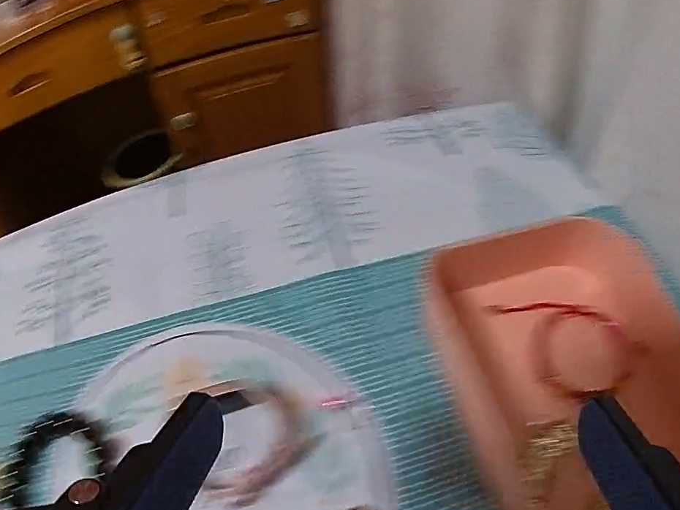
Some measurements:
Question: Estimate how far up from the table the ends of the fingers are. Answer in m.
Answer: The tips are 0.105 meters up.

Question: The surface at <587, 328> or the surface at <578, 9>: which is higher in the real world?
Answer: The surface at <578, 9> is higher.

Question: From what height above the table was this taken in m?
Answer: It's 0.231 meters up.

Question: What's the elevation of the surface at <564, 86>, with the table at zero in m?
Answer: It's 0.029 meters up.

